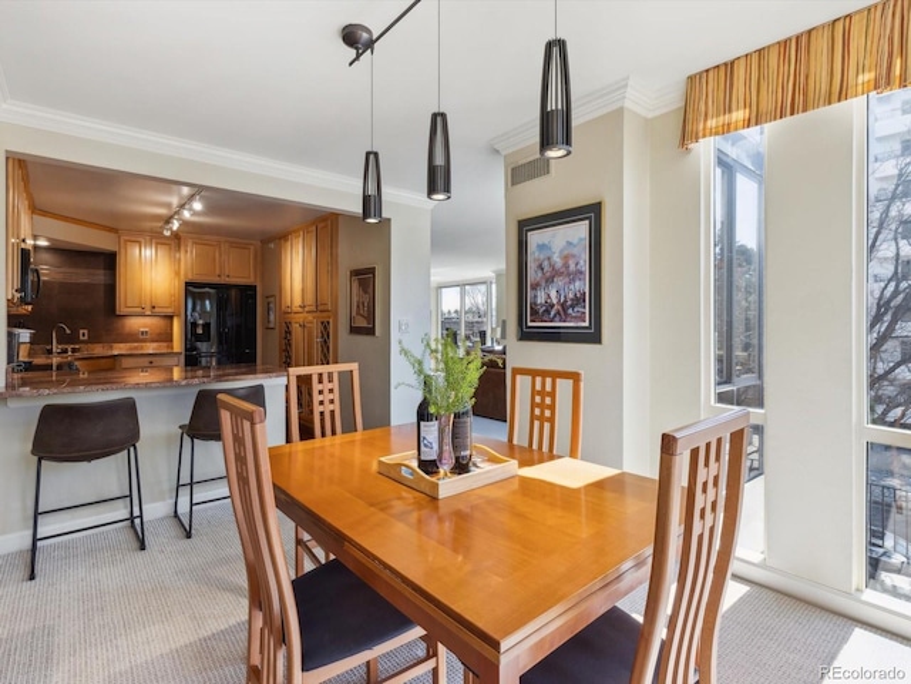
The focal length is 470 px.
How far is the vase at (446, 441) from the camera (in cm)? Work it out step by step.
Endpoints: (445, 413), (445, 477)
Real size ≈ 21.3 cm
Apparent size = 477 − 413 = 64 px
Depth = focal length × real size / apparent size = 470 × 21.3 / 64 = 156.4 cm
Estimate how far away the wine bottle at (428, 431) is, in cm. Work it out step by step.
Endpoints: (425, 397), (427, 474)
Real size ≈ 25.5 cm
Apparent size = √((427 − 425)² + (474 − 397)²) = 77 px
Depth = focal length × real size / apparent size = 470 × 25.5 / 77 = 155.6 cm
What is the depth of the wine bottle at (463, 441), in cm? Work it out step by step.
Endpoints: (462, 410), (462, 474)
Real size ≈ 21.8 cm
Apparent size = 474 − 410 = 64 px
Depth = focal length × real size / apparent size = 470 × 21.8 / 64 = 160.1 cm
